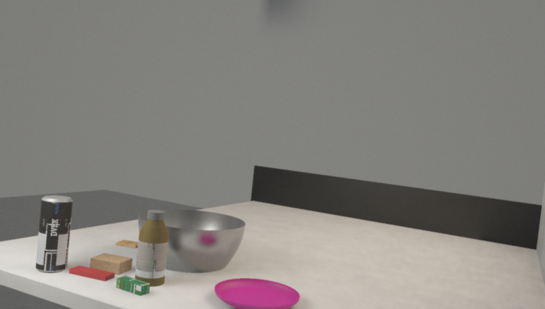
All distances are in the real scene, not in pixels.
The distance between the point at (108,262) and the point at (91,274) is 0.045 metres.
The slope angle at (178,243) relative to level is 78°.
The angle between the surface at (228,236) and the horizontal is 84°.
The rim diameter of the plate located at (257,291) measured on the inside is 0.146 metres.
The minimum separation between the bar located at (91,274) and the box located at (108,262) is 0.013 metres.
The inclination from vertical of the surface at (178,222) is 12°.
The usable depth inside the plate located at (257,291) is 0.013 metres.
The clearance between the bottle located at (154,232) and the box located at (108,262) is 0.039 metres.
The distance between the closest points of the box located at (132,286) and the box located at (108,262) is 0.059 metres.
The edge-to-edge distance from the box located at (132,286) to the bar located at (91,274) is 0.038 metres.
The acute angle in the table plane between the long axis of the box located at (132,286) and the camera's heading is 60°.
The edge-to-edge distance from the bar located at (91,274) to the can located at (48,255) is 0.013 metres.
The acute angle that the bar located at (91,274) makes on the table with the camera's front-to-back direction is 73°.
